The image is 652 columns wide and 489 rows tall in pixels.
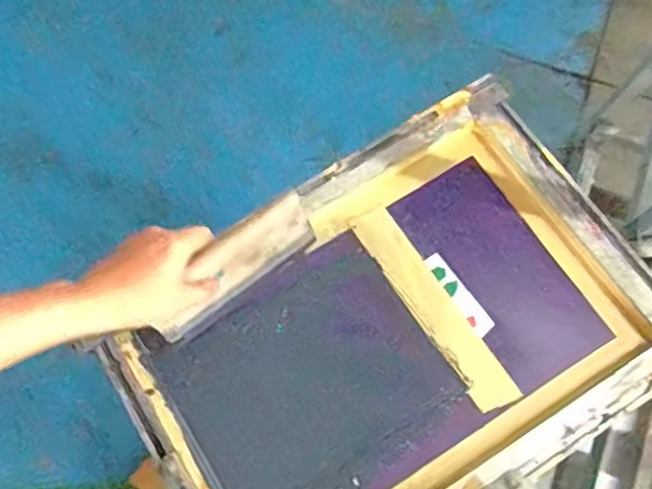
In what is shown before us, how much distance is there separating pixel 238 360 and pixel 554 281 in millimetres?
369

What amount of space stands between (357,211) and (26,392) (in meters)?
0.394

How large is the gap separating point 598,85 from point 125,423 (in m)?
1.238

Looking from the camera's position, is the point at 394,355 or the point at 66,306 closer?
the point at 66,306

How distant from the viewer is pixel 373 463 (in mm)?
694

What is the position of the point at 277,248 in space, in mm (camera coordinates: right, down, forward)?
(-47, 4, 647)

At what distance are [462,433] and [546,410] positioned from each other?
0.292 feet

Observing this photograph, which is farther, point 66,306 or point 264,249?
point 264,249

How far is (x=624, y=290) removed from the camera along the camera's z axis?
0.713m

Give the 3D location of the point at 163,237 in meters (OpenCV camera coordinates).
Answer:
(-0.139, -0.006, 0.563)

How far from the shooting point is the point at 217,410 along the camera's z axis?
2.357 feet

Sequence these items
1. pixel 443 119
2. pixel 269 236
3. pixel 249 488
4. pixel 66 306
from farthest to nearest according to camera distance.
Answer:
pixel 443 119 > pixel 249 488 > pixel 269 236 > pixel 66 306

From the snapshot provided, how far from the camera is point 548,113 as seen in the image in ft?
4.749

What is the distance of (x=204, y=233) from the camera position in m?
0.595

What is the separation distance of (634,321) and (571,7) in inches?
35.96

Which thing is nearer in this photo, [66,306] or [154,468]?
[66,306]

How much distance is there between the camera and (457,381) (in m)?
0.713

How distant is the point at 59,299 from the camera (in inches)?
19.94

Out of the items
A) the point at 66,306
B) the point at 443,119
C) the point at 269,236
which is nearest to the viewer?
the point at 66,306

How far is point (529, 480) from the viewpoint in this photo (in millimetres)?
640

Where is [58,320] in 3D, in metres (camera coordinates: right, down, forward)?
(-0.203, 0.058, 0.501)

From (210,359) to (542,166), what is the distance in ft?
1.412

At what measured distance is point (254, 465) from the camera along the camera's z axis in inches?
27.52
